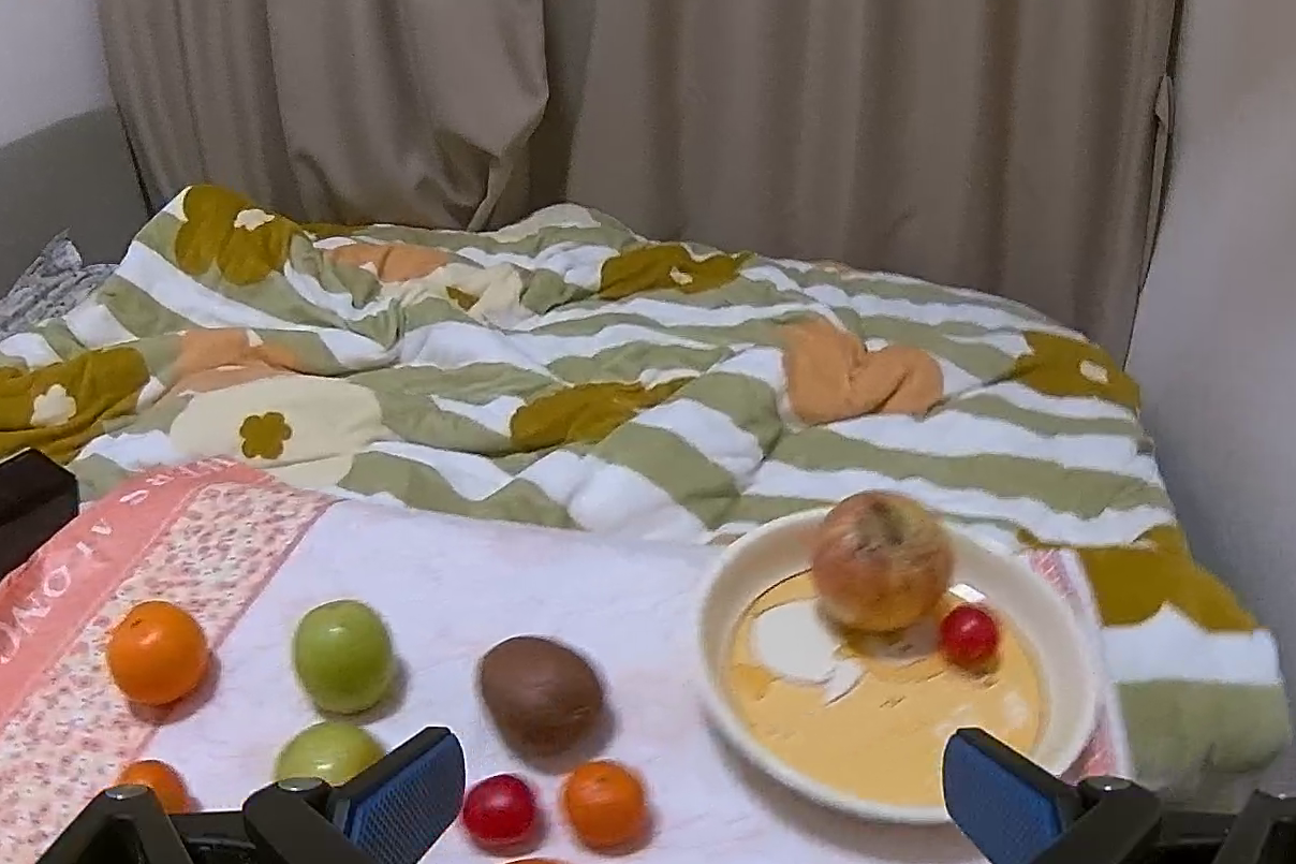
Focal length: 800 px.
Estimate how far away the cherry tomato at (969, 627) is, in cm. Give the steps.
True span ≈ 3.3 cm
Edges: (969, 604), (969, 670)
Span in the image = 670 − 604 = 66 px
Depth = focal length × true span ÷ span in the image = 800 × 3.3 ÷ 66 = 40.0 cm
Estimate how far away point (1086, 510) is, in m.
0.801
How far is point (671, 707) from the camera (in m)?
0.374
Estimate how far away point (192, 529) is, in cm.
45.6
